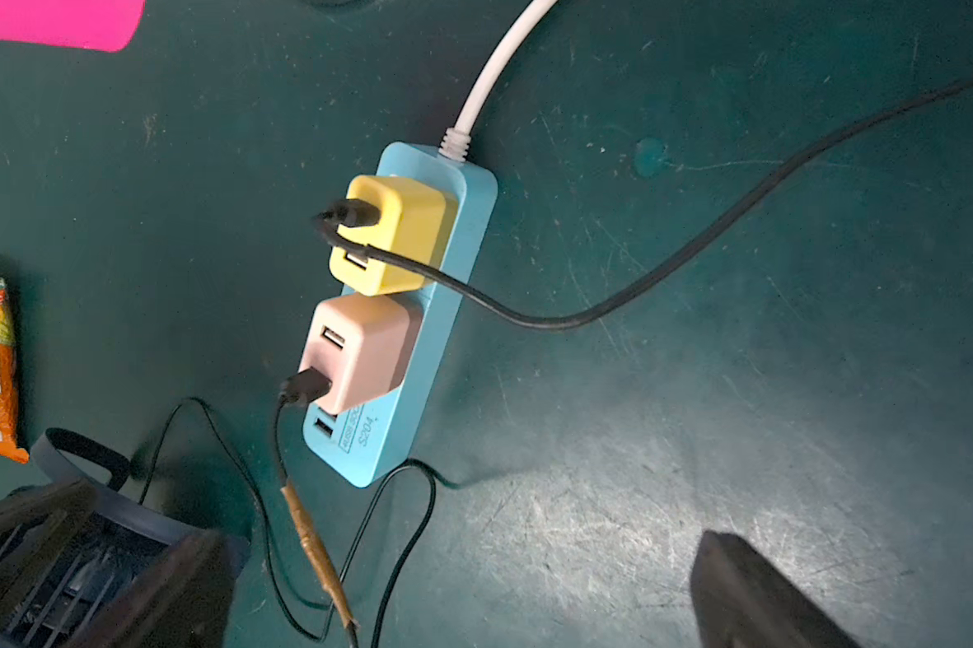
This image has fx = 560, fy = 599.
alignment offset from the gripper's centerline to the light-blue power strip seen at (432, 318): 0.01 m left and 0.06 m down.
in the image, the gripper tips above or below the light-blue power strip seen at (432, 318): Below.
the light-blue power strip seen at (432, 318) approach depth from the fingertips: 0.16 m.
